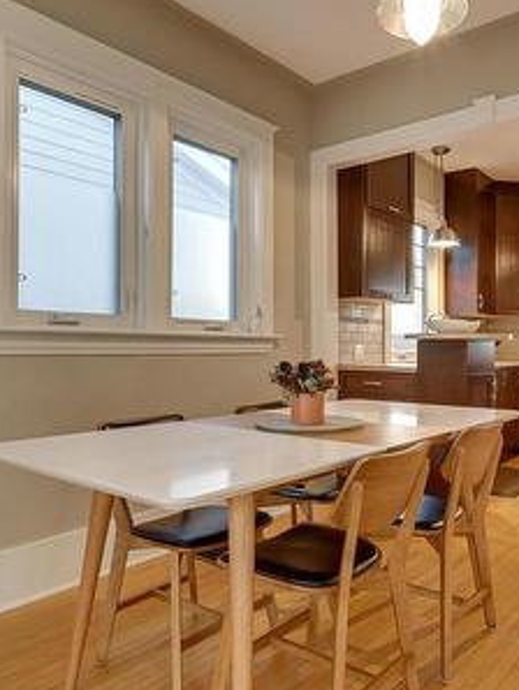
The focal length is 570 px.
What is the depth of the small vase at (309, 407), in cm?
199.0
